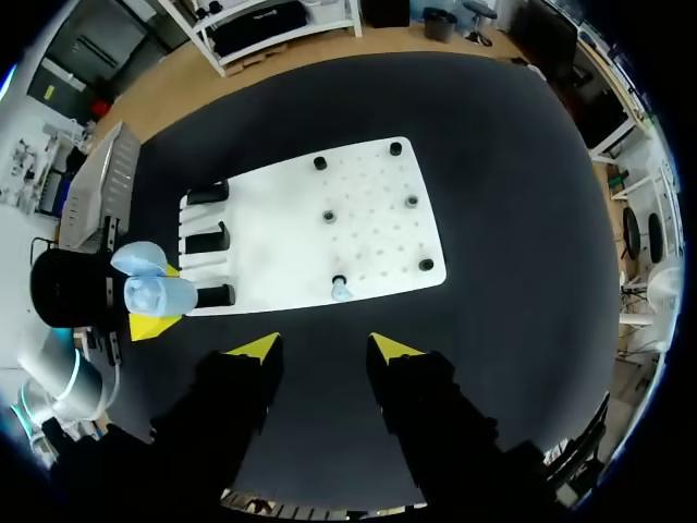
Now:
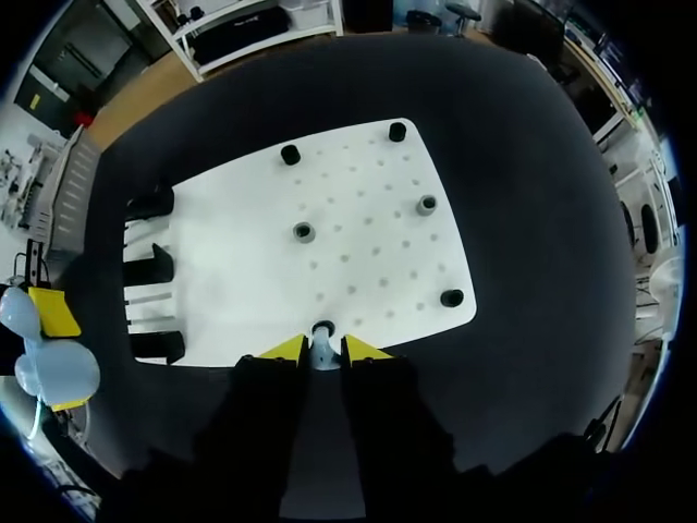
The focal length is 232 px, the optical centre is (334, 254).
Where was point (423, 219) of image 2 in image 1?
[409, 211]
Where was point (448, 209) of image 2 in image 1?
[428, 205]
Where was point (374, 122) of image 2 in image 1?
[379, 140]
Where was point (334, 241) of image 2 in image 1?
[349, 223]
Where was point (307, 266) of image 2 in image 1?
[330, 239]
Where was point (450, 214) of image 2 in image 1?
[429, 208]
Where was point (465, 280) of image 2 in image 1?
[437, 254]
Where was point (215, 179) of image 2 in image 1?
[262, 176]
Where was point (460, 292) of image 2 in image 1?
[431, 261]
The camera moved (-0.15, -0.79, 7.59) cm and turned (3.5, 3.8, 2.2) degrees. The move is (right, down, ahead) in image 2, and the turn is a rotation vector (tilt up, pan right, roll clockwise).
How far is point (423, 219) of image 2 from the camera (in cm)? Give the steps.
In image 1: (409, 211)
Lens distortion: small
Without the rotation = (409, 211) rotated by (-3.5, -3.8, -2.2) degrees = (390, 224)
Parallax in x = 390 - 423 = -33 px
Pixels from centre = 390 - 334 = 56 px
Depth = (focal length * move right - pixels from centre * move ahead) / parallax = (232 * (-0.15) - 56 * 7.59) / (-33) = (-34.8 - 425.04) / (-33) = -459.84 / (-33) = 13.9 cm
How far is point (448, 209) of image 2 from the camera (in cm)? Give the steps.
In image 1: (428, 205)
Lens distortion: too large to triangulate
Depth by eye ≈ 14.4 cm
